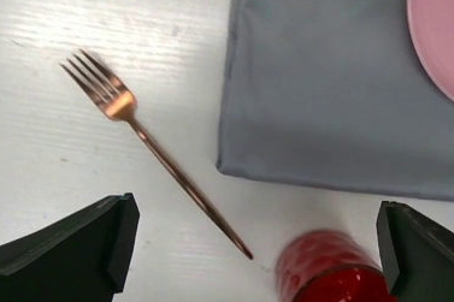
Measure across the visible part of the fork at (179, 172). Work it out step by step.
True span ≈ 20.7 cm
Edges: (73, 54), (247, 247)
Apparent span = √((247 − 73)² + (247 − 54)²) = 260 px
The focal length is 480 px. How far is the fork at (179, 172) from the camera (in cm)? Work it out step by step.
Distance = focal length × true span / apparent span = 480 × 20.7 / 260 = 38.2 cm
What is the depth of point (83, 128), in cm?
36.7
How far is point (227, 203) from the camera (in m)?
0.396
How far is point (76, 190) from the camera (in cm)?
37.5
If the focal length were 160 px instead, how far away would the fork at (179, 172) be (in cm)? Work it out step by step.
Distance = focal length × true span / apparent span = 160 × 20.7 / 260 = 12.7 cm
